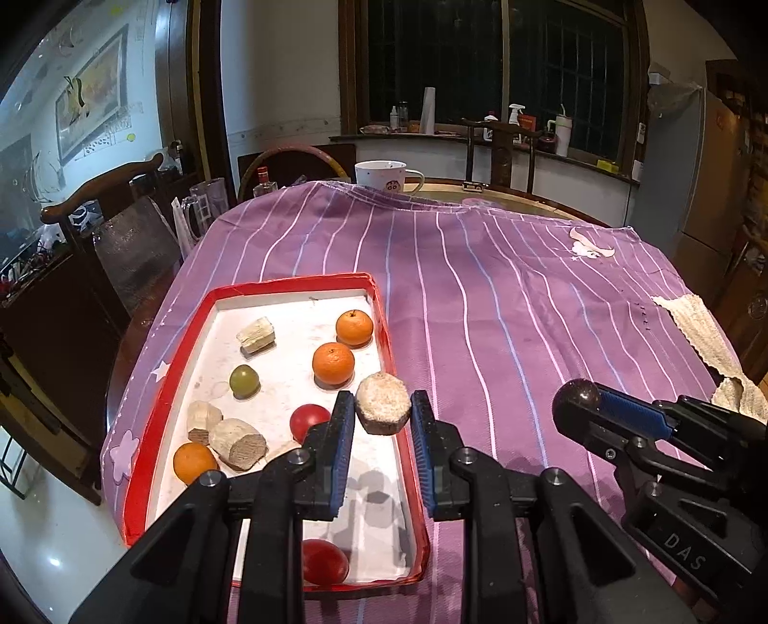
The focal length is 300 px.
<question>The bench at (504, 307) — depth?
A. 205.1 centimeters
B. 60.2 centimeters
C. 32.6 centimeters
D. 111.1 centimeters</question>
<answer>C</answer>
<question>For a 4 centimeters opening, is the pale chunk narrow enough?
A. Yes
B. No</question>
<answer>A</answer>
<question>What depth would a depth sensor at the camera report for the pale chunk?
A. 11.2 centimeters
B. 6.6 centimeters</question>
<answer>A</answer>
